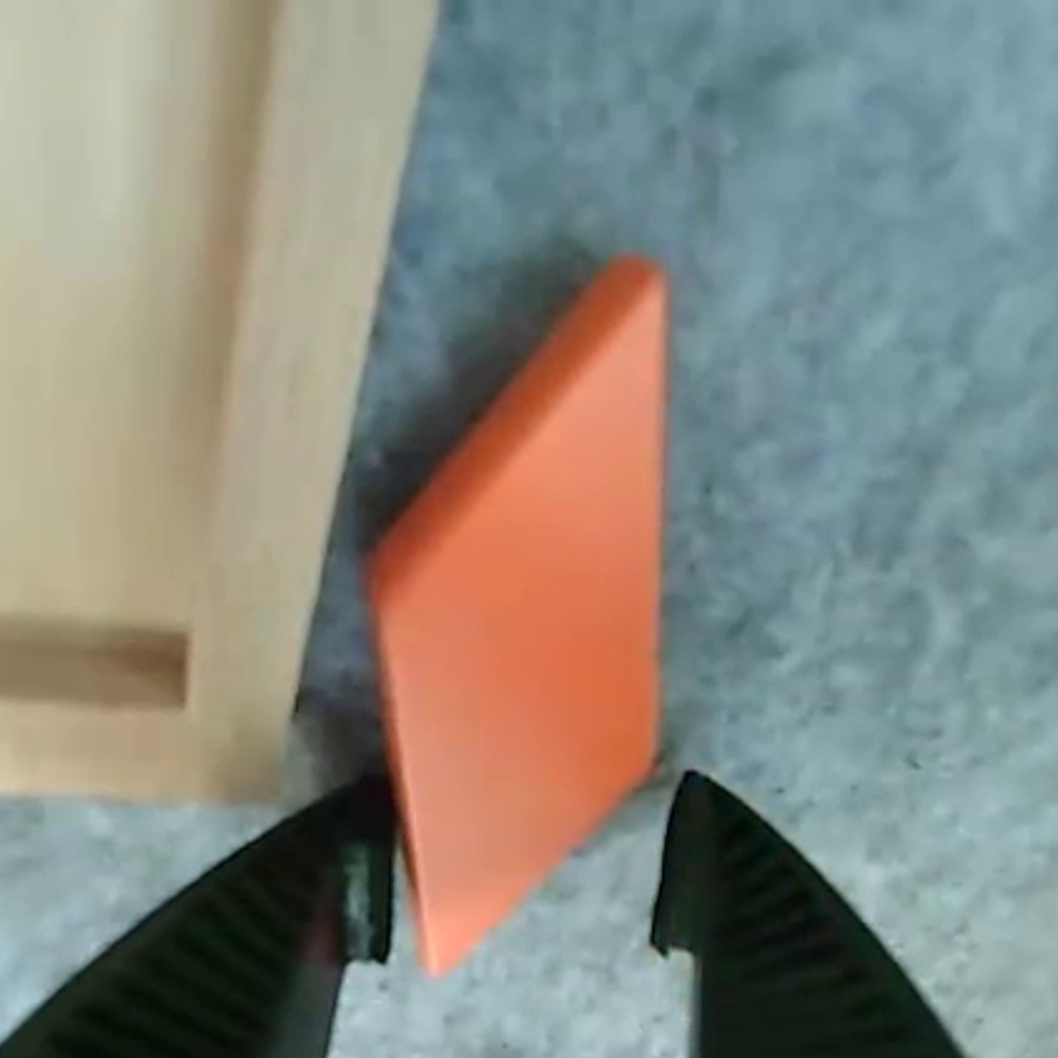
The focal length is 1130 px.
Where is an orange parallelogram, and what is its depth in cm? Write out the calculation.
Pixel: (530, 640)
Opposite edges: (373, 610), (657, 617)
Size in pixels = sqrt((657 - 373)^2 + (617 - 610)^2) = 284 px
Real size ≈ 2.6 cm
Distance from the camera = focal length * real size / size in pixels = 1130 * 2.6 / 284 = 10.3 cm
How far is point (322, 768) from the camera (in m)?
0.11
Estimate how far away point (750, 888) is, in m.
0.10
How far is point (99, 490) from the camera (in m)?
0.09
